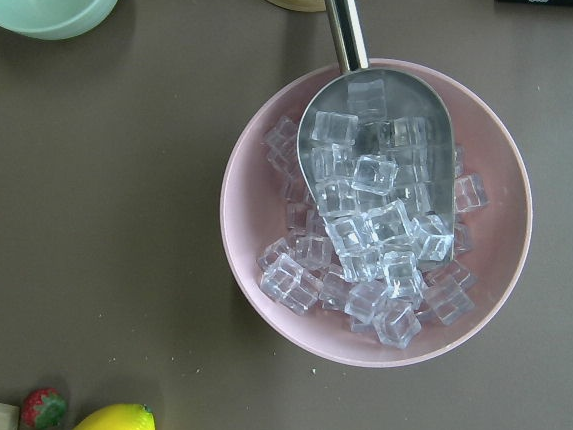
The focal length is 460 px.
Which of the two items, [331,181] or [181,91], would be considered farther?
[181,91]

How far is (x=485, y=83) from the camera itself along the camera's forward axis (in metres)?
0.399

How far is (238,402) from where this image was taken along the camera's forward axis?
39.2 cm

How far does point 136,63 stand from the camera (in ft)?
1.354

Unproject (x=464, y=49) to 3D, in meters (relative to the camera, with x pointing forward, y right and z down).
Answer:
(0.401, 0.154, -0.143)

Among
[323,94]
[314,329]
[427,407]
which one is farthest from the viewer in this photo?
[427,407]

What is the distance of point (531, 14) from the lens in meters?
0.401

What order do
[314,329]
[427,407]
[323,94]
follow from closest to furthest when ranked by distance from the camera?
[323,94], [314,329], [427,407]

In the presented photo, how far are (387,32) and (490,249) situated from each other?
0.679 ft

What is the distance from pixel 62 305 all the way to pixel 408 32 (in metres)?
0.386

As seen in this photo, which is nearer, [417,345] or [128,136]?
[417,345]

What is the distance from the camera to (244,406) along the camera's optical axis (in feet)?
1.284

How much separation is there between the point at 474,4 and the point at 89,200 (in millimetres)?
379

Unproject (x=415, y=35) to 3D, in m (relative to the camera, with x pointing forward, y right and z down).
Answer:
(0.404, 0.112, -0.157)

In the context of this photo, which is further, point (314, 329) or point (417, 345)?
point (314, 329)

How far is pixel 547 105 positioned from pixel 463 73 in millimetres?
75

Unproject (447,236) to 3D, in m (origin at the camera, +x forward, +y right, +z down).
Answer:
(0.296, 0.102, 0.014)

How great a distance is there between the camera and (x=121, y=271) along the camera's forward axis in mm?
402

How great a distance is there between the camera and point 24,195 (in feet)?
1.344

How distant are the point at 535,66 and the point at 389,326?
26.3cm

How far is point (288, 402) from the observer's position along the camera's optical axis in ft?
1.279

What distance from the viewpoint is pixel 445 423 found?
38.4 centimetres

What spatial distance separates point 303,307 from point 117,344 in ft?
0.581
